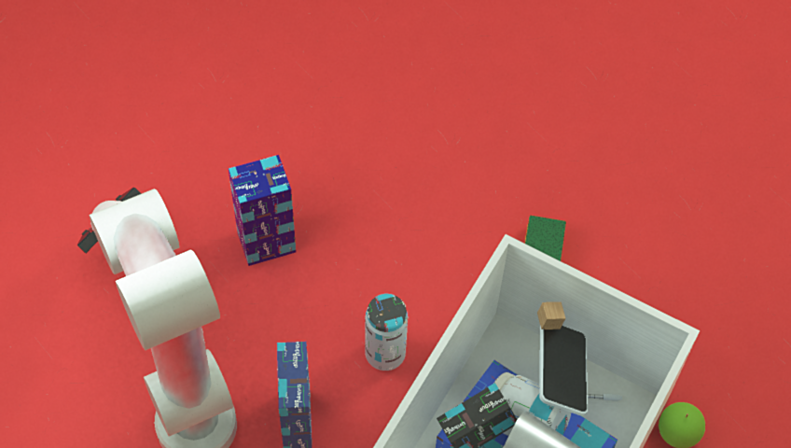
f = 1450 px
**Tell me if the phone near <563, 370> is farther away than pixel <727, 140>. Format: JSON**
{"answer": false}

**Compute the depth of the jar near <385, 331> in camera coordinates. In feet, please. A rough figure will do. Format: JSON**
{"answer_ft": 7}

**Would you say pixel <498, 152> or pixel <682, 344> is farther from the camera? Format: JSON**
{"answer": "pixel <498, 152>"}

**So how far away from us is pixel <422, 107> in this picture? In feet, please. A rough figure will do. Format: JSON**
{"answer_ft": 8}

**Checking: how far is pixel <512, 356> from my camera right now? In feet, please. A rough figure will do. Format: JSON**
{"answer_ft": 7}

